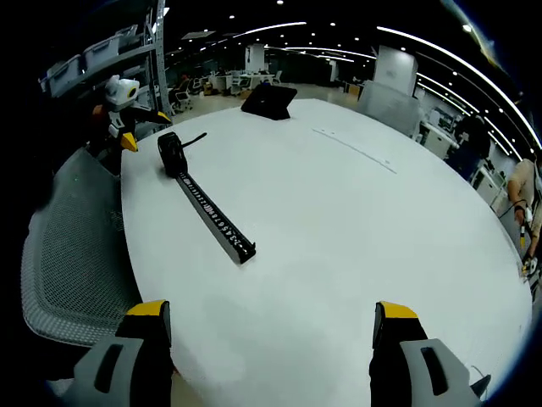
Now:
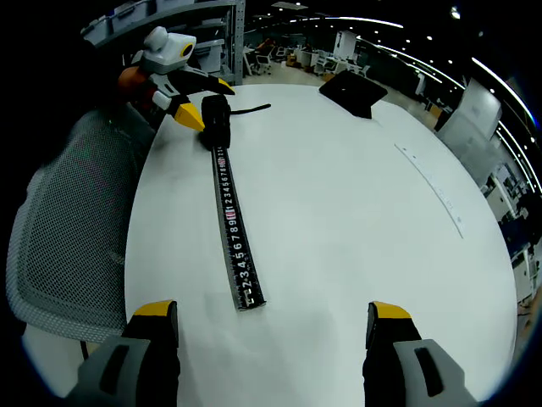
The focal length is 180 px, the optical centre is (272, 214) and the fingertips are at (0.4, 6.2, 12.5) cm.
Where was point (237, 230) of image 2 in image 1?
[228, 228]
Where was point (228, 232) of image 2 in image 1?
[222, 231]
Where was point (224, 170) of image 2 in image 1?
[192, 185]
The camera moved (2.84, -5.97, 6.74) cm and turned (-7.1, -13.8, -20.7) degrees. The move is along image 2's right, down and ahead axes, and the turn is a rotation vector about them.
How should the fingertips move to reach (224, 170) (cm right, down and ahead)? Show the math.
Match in image 1: (192, 185)
Lens distortion: too large to triangulate
Depth by eye ~ 24.0 cm
Right of the camera ~ -6.7 cm
Down from the camera ~ -6.1 cm
Offset = (right, down, depth) - fingertips = (-6.7, -6.1, 24.0) - (0.4, 6.2, 12.5) = (-7.1, -12.3, 11.5) cm
Between the fingers? no
